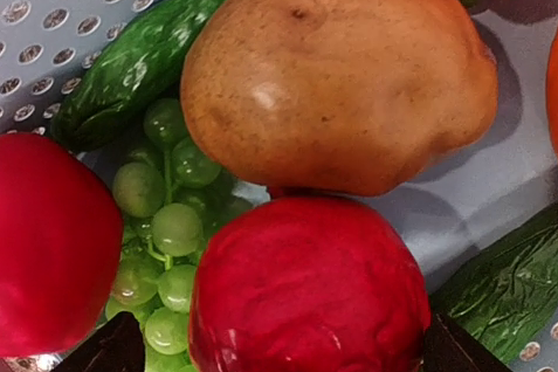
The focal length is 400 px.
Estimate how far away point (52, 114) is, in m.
0.143
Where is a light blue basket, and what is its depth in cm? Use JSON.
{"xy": [47, 6], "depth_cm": 9.5}
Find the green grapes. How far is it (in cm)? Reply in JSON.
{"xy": [170, 240], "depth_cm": 12.4}
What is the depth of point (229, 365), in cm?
8.4
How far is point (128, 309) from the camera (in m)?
0.136
